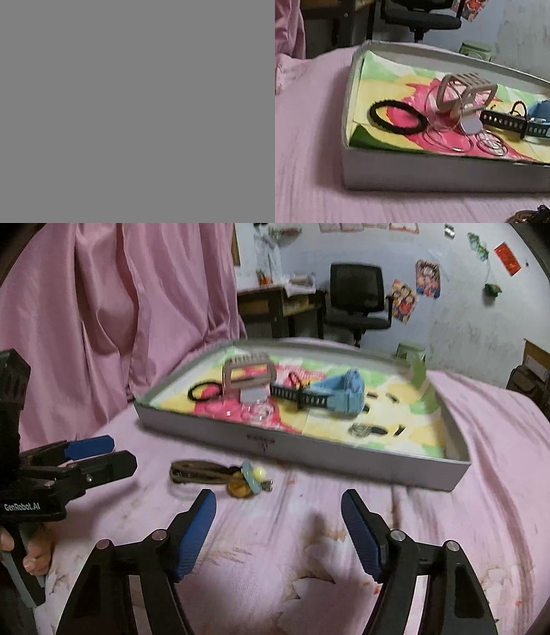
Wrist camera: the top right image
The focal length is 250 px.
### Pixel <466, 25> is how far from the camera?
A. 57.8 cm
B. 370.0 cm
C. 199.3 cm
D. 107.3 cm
C. 199.3 cm

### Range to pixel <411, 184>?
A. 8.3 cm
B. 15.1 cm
B. 15.1 cm

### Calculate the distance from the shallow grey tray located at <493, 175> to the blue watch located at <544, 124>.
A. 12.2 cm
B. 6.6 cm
A. 12.2 cm

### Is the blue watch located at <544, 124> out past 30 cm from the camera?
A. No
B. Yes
A. No

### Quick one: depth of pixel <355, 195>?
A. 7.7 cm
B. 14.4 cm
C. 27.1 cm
B. 14.4 cm

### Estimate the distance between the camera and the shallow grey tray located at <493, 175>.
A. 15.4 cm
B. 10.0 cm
A. 15.4 cm

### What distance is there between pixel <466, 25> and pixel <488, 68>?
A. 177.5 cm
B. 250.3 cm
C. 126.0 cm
A. 177.5 cm

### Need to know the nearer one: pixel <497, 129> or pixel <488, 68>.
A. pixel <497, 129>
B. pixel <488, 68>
A. pixel <497, 129>

